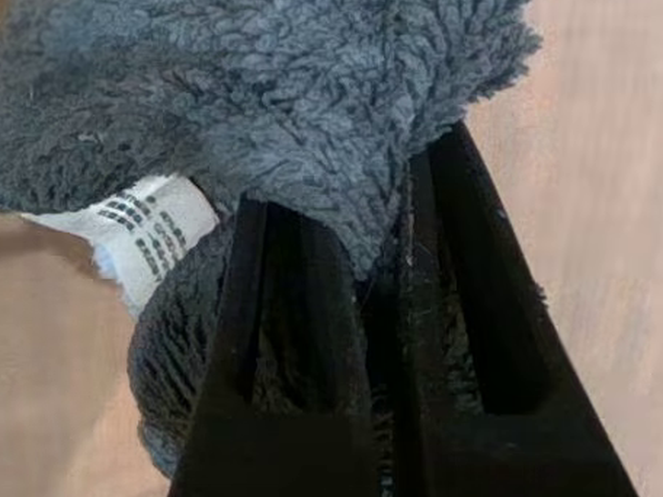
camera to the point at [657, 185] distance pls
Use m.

approximately 0.322 m

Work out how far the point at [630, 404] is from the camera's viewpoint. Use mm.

approximately 367 mm

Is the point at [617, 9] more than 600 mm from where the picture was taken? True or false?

false

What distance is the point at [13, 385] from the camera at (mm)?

approximately 268 mm

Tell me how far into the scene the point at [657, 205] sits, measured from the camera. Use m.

approximately 0.326 m

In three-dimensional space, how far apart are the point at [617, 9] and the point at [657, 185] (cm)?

approximately 6.9 cm

